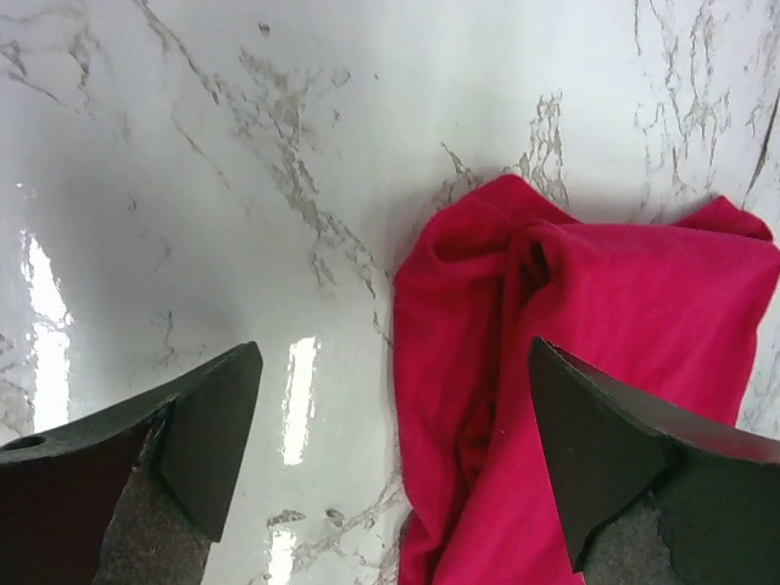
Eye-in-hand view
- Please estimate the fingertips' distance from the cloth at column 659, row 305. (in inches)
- roughly 4.7 in
